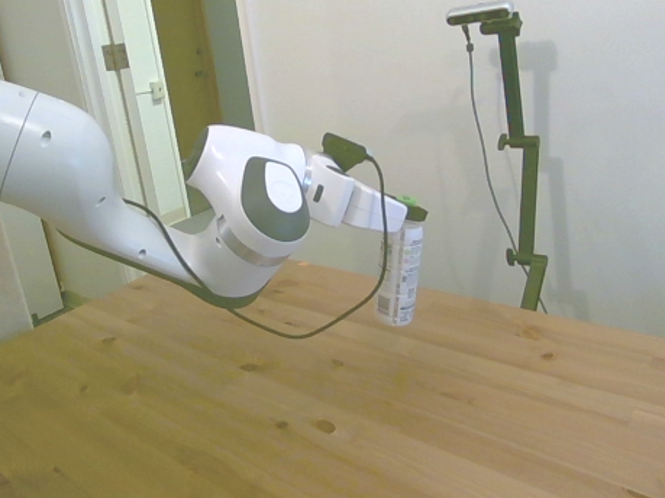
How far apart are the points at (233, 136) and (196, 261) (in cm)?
15.2
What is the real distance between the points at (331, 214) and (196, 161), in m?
0.166
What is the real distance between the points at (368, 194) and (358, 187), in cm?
1.5
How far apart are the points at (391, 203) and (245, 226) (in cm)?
19.0
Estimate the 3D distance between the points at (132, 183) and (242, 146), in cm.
14.1
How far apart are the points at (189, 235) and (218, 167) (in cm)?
8.6
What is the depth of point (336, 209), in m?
0.664
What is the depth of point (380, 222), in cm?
67.9
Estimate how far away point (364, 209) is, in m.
0.671
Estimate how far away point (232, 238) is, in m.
0.593
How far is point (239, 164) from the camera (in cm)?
60.1
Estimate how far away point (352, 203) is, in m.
0.676
